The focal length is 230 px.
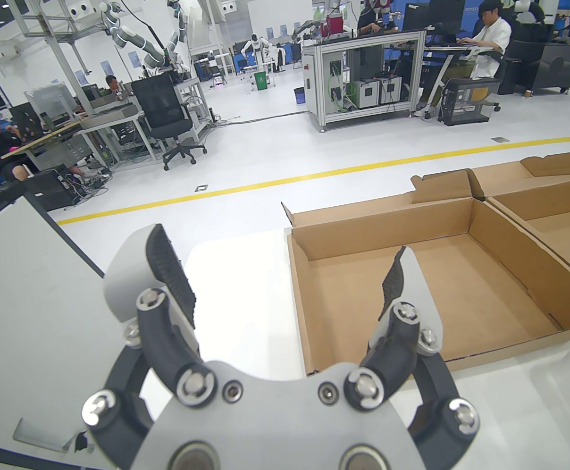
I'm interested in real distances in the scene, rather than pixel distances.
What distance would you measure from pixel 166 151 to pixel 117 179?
0.767 metres

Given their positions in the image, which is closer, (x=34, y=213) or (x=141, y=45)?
(x=34, y=213)

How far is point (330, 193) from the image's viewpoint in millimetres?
1875

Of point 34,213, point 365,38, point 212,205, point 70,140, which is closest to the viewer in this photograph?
point 34,213

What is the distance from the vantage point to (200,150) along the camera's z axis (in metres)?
3.209

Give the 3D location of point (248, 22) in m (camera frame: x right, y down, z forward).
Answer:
(-0.864, -5.103, 5.134)

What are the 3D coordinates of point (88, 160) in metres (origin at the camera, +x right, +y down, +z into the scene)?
(-3.204, -1.223, 3.456)

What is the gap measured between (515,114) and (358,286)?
378.3 centimetres

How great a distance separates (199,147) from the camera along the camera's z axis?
304.3 cm

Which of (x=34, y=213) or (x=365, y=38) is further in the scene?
(x=365, y=38)

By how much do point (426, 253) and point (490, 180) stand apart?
0.379m

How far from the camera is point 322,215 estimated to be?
2.007 ft

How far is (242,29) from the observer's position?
5.259 m

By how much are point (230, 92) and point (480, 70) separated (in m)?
5.007

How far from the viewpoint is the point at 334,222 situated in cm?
38.4

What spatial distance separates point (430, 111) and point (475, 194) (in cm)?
322.7

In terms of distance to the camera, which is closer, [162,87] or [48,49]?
[162,87]

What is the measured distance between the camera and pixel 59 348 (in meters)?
0.372

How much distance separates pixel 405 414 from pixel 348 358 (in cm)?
7.6

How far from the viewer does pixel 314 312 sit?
28.5cm

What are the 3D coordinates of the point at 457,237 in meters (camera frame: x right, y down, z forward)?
(0.301, 0.004, 0.387)

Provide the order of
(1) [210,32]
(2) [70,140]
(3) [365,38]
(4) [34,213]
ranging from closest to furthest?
1. (4) [34,213]
2. (3) [365,38]
3. (2) [70,140]
4. (1) [210,32]

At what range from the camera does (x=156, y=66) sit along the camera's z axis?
3000mm
